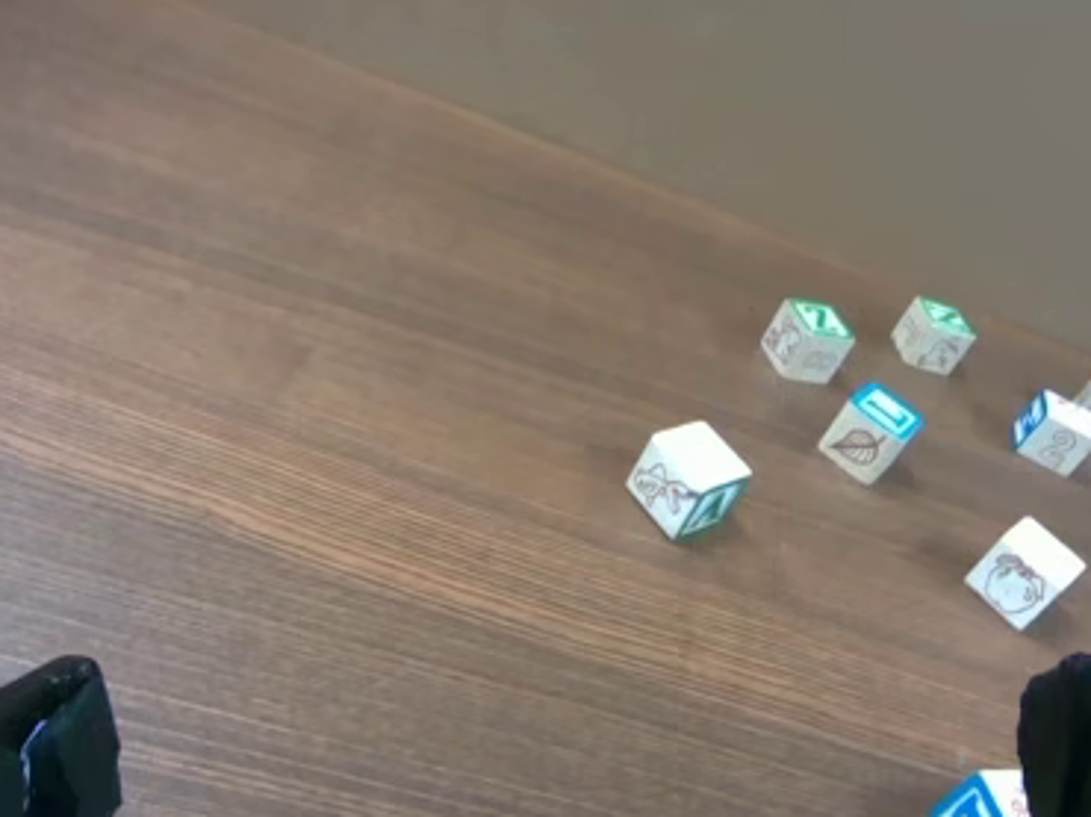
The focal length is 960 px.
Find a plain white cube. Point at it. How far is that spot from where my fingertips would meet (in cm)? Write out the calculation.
Where the fingertips would meet: pixel (577, 707), depth ≈ 9.5 cm
Plain white cube: pixel (1033, 567), depth ≈ 39.0 cm
Forward = object depth − fingertip depth = 39.0 − 9.5 = 29.5 cm
Right of the fingertips ≈ 18.4 cm
Down from the fingertips ≈ 4.8 cm
Straight-line distance = √(forward² + right² + down²) = √(29.5² + 18.4² + 4.8²) = 35.1 cm
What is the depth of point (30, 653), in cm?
24.4
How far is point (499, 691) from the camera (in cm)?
28.6
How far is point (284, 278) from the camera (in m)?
0.403
